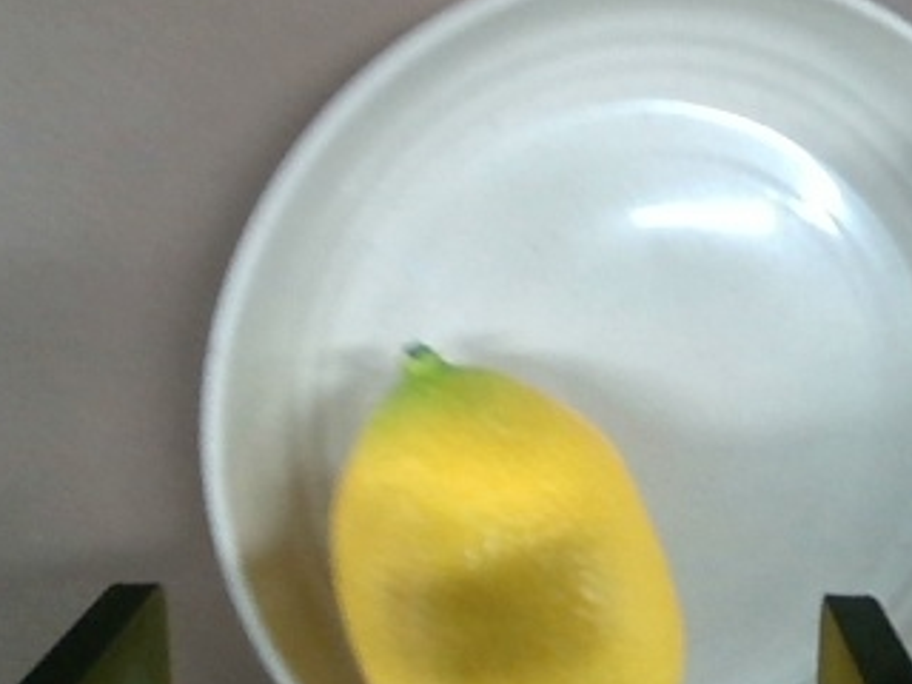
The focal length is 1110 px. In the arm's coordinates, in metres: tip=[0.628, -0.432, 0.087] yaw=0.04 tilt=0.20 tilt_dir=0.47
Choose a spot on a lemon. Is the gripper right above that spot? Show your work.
Lemon: pixel (503, 571)
Going straight down, the gripper lands at: (473, 578)
Error right in the picture ≈ 0.005 m
Error up in the picture ≈ 0.001 m
Picture right, in the arm's axes = (cos(yaw), sin(yaw)) = (cos(0.04), sin(0.04)) = (0.999, 0.040)
Picture up, in the arm's axes = (-sin(yaw), cos(yaw)) = (-0.040, 0.999)
Move = error right × picture right + error up × picture up = 0.005 × (0.999, 0.040) + 0.001 × (-0.040, 0.999) = (0.005, 0.001) m
Goal = tip + move = (0.628, -0.432) + (0.005, 0.001) = (0.633, -0.431) m
Length of the move = √(0.005² + 0.001²) = 0.005 m
Lined up (within 0.02 m)? 0.005 < 0.02, so yes
